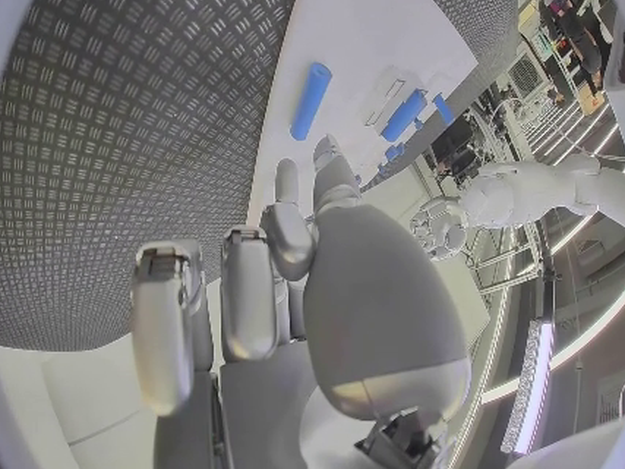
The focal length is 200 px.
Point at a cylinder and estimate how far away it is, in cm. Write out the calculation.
Location: (312, 100)
Edge pixels: (297, 140), (322, 65)
Span in the image = sqrt((322 - 297)^2 + (140 - 65)^2) = 79 px
Actual span: about 4.9 cm
Distance from the camera = focal length * actual span / span in the image = 200 * 4.9 / 79 = 12.4 cm
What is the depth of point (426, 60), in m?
0.173
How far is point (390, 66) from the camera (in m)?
0.154
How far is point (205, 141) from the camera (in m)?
0.117
